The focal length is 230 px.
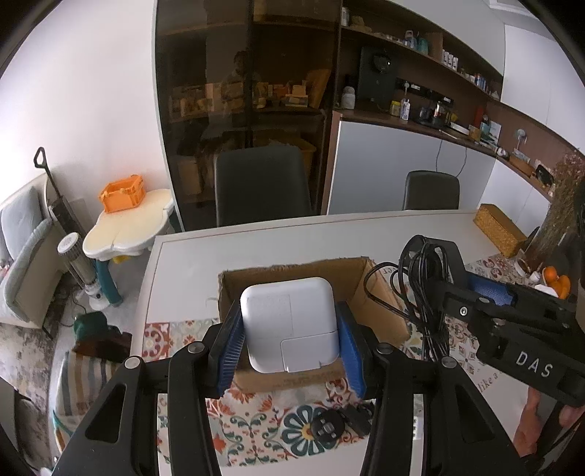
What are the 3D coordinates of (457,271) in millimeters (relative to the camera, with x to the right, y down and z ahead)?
(126, 17, 135)

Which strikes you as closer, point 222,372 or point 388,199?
point 222,372

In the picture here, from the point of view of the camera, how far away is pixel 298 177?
3.012 ft

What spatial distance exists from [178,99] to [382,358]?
119.7 cm

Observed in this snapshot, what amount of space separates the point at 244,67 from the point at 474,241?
123.2 centimetres

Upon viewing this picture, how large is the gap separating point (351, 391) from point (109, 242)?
126.6 centimetres

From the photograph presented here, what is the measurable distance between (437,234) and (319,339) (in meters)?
0.760

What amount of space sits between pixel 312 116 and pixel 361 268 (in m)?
1.014

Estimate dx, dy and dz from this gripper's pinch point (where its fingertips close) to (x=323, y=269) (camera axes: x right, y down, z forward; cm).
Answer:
(5.1, -0.3, 21.2)

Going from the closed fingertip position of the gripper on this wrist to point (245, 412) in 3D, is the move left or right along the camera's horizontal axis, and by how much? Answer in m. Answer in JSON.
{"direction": "left", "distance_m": 0.073}

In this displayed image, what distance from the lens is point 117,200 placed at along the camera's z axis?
1086mm

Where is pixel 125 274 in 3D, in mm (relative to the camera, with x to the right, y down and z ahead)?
(-1253, 191, 1370)

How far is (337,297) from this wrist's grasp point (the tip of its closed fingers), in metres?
0.293

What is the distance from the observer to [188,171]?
42.95 inches

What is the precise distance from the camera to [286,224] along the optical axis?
2.158ft

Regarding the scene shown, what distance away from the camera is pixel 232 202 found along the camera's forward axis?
34.39 inches

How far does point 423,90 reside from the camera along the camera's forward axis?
3.728 ft

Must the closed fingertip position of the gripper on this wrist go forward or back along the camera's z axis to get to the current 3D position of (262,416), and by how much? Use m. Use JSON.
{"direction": "forward", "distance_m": 0.158}

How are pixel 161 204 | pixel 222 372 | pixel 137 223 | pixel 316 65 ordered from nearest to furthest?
pixel 222 372
pixel 316 65
pixel 137 223
pixel 161 204

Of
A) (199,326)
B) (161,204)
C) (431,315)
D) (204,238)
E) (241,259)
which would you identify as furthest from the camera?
(161,204)

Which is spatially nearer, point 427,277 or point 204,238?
point 427,277

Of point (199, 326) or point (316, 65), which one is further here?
point (316, 65)

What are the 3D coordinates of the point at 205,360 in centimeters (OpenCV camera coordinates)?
(-3.2, 4.2, 7.3)

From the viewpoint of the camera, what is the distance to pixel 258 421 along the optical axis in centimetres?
28.1

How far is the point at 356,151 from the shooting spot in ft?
3.351

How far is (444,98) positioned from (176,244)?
6.720 ft

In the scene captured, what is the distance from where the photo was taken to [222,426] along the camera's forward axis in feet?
0.874
